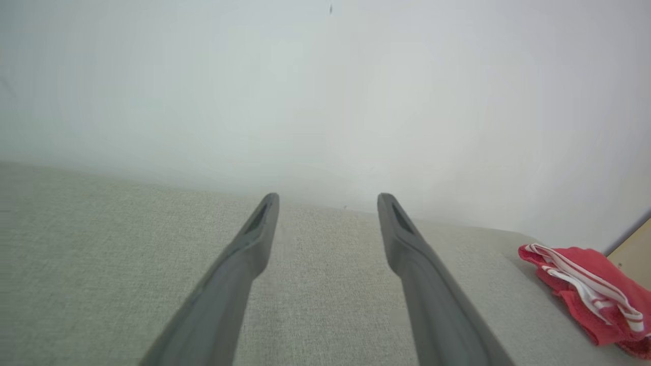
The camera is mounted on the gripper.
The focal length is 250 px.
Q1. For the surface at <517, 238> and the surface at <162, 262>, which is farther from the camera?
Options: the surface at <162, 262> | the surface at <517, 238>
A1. the surface at <517, 238>

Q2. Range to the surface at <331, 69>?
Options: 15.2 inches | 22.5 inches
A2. 15.2 inches

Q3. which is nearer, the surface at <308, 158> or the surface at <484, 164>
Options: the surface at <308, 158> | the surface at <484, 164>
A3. the surface at <308, 158>

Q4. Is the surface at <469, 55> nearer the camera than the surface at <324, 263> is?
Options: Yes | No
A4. No

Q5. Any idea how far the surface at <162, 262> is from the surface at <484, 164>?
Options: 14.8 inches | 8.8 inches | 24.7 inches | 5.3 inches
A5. 24.7 inches

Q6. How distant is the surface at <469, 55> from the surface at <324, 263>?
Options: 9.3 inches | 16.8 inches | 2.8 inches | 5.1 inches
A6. 16.8 inches

